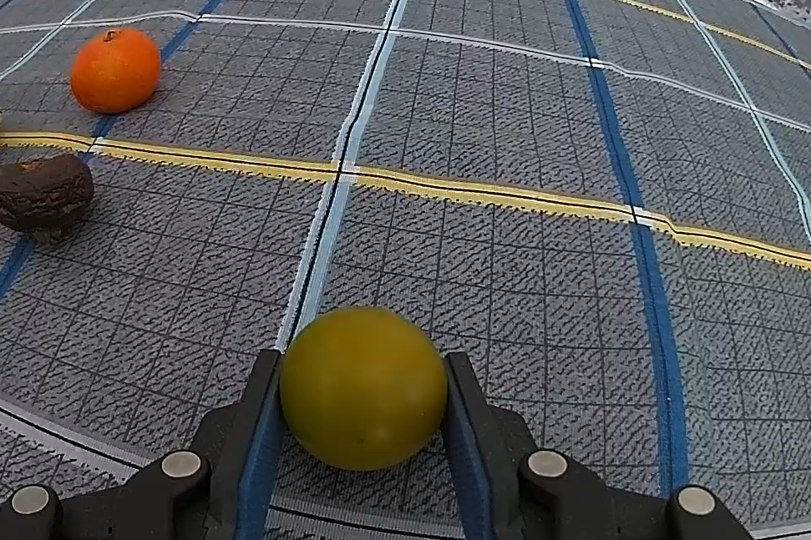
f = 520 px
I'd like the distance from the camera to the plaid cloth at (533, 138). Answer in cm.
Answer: It's roughly 18.9 cm from the lens.
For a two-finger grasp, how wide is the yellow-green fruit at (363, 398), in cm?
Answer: Close to 3.5 cm.
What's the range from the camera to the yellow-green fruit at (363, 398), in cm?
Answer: 9.5 cm.
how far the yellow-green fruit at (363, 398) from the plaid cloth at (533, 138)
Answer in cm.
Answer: Roughly 13.4 cm in a straight line.
